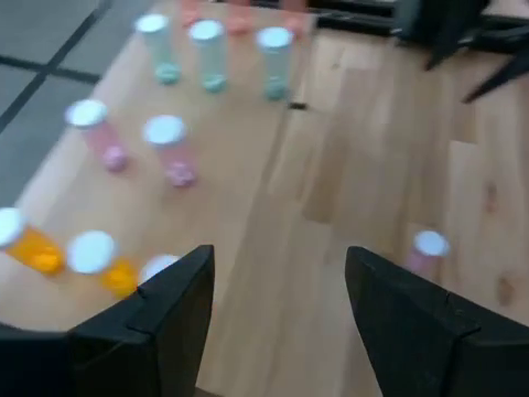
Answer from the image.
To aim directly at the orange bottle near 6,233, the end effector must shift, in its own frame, down.
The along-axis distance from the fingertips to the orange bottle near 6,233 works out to 9.8 centimeters.
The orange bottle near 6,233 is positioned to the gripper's left.
